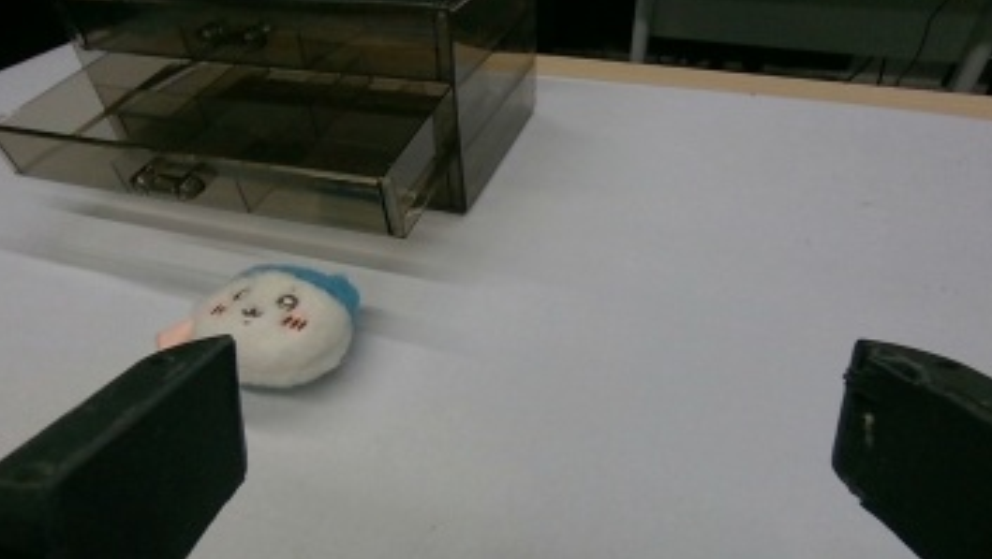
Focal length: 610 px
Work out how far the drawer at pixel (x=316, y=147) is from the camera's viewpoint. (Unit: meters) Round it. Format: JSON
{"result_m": 0.32}
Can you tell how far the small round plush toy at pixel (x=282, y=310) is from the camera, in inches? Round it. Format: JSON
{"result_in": 9}
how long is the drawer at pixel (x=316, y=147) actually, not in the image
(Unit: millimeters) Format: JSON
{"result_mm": 229}
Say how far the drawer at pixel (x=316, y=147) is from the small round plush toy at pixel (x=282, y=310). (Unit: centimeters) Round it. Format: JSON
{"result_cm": 12}
